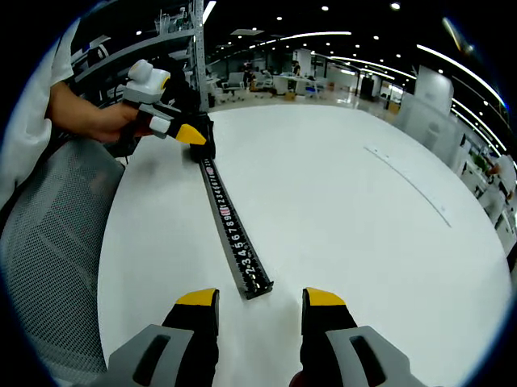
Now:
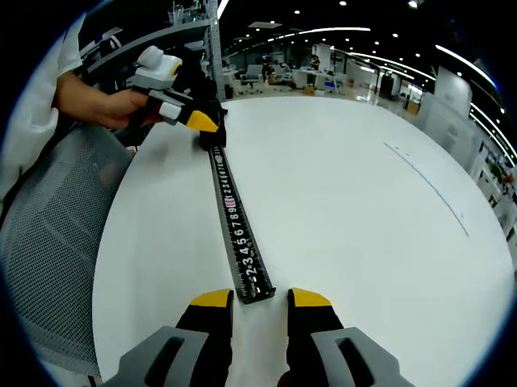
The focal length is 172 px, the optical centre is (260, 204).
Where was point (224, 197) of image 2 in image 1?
[219, 207]
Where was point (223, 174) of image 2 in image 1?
[215, 185]
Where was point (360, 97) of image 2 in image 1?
[341, 101]
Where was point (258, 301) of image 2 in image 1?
[258, 295]
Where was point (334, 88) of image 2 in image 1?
[315, 92]
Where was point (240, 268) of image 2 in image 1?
[240, 268]
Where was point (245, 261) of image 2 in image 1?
[244, 262]
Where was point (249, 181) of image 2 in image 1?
[239, 190]
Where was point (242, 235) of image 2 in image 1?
[239, 240]
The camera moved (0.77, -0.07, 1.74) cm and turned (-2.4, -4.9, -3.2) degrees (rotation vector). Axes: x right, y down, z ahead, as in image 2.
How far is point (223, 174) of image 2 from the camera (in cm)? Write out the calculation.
Same point in image 1: (215, 185)
Lens distortion: small
With the camera's turn undone = (215, 185) rotated by (2.4, 4.9, 3.2) degrees = (231, 176)
Disparity in x = 231 - 223 = 8 px, too small to triangulate
Depth ≈ 22.3 cm
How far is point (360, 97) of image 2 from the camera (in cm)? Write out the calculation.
Same point in image 1: (341, 101)
Lens distortion: too large to triangulate
Depth ≈ 353.9 cm
